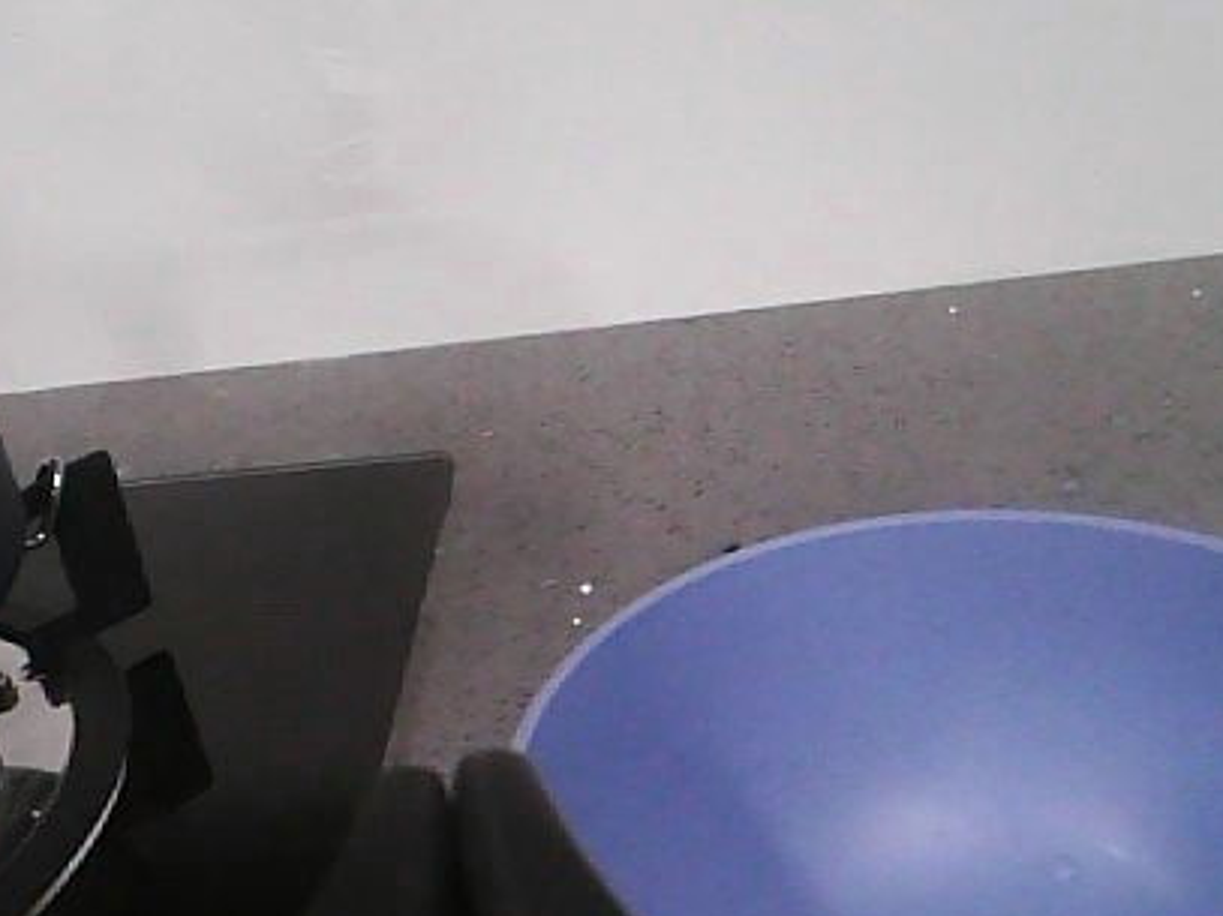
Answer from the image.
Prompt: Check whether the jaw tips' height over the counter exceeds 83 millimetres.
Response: yes

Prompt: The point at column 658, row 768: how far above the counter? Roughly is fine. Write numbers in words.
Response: fifty millimetres

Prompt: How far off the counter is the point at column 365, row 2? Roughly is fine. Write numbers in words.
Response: one hundred thirty-two millimetres

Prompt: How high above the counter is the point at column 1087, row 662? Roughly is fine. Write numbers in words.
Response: fifty millimetres

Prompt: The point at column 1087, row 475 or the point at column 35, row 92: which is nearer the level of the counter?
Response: the point at column 1087, row 475

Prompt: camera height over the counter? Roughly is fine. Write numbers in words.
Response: two hundred thirty-one millimetres

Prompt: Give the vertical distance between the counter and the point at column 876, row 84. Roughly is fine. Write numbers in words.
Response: seventy-four millimetres

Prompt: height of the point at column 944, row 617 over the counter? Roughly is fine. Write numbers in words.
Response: fifty-seven millimetres

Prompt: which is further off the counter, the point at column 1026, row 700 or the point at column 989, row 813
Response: the point at column 1026, row 700

